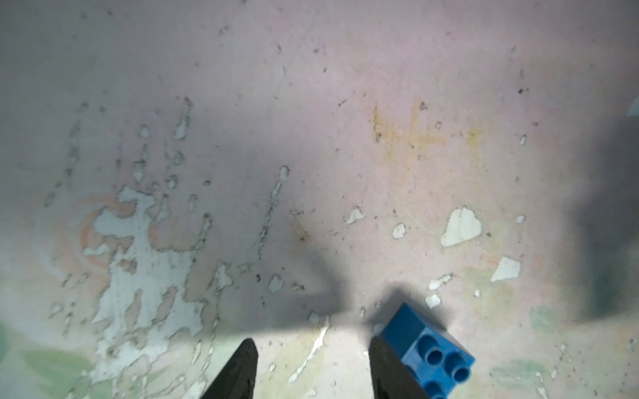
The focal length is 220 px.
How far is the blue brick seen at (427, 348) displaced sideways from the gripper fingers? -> 4.8 centimeters to the right, approximately.
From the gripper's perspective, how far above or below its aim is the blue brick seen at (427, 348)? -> About 0.2 centimeters down.
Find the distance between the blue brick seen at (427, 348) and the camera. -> Roughly 9.4 centimeters.
